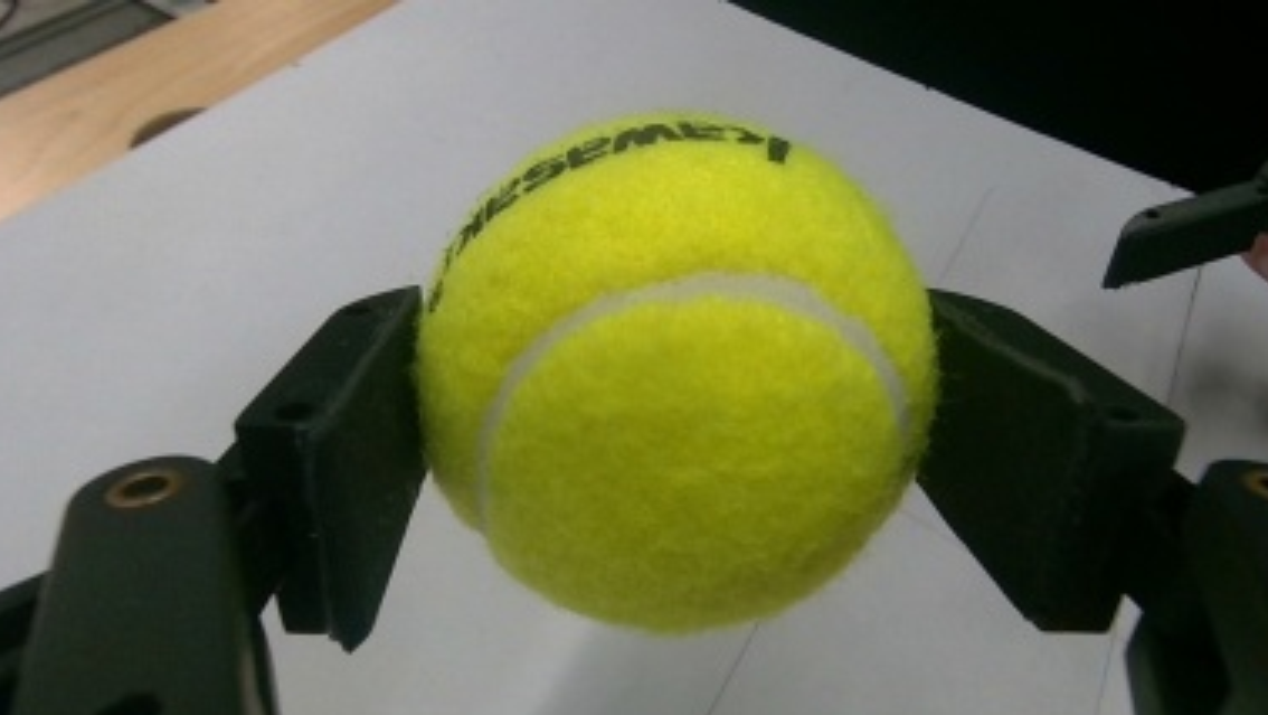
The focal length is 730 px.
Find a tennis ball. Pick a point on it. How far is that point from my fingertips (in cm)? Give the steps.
Where the fingertips would meet: pixel (652, 371), depth ≈ 10.8 cm
Tennis ball: pixel (675, 350), depth ≈ 6.1 cm
Forward = object depth − fingertip depth = 6.1 − 10.8 = -4.7 cm
Right of the fingertips ≈ 0.0 cm
Down from the fingertips ≈ 0.0 cm
Distance = √(forward² + right² + down²) = √((-4.7)² + 0.0² + 0.0²) = 4.7 cm
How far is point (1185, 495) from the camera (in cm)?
7.4
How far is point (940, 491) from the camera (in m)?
0.097
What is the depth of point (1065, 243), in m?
0.323
